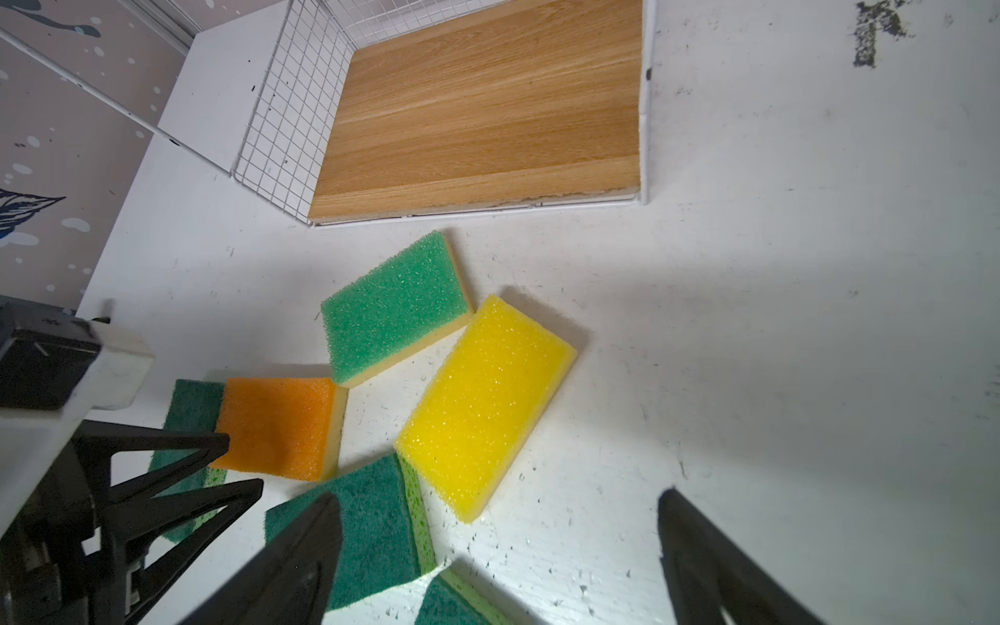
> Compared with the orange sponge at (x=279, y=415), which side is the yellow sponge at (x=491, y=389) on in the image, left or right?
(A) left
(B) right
(B)
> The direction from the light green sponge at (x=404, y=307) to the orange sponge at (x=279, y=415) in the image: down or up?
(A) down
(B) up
(A)
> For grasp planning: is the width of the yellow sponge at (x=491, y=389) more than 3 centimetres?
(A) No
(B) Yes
(B)
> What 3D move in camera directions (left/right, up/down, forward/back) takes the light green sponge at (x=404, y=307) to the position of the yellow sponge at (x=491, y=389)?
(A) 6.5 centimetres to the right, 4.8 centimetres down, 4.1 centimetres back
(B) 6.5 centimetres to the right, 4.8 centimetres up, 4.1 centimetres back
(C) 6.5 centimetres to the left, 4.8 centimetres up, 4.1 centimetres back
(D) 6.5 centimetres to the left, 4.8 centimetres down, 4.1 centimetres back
(A)
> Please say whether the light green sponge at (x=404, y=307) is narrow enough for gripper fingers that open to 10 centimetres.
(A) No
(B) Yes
(B)
